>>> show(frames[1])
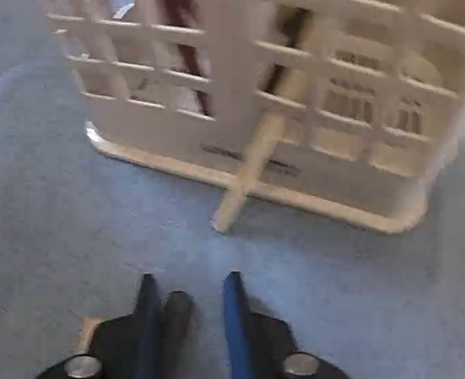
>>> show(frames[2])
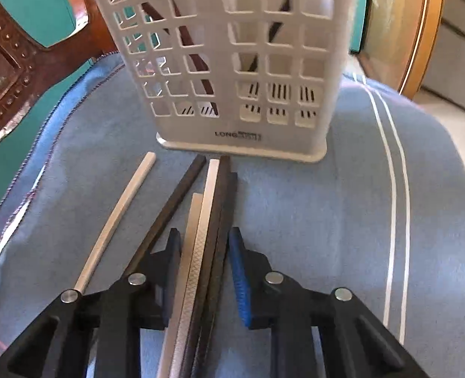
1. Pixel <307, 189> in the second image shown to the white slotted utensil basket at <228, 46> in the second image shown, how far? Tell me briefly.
Best guess: 9.3 centimeters.
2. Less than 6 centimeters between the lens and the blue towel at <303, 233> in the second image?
No.
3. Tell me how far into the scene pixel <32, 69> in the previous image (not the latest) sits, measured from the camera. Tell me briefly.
Roughly 17.2 centimeters.
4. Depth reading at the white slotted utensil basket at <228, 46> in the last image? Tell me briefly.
Its depth is about 9.2 centimeters.
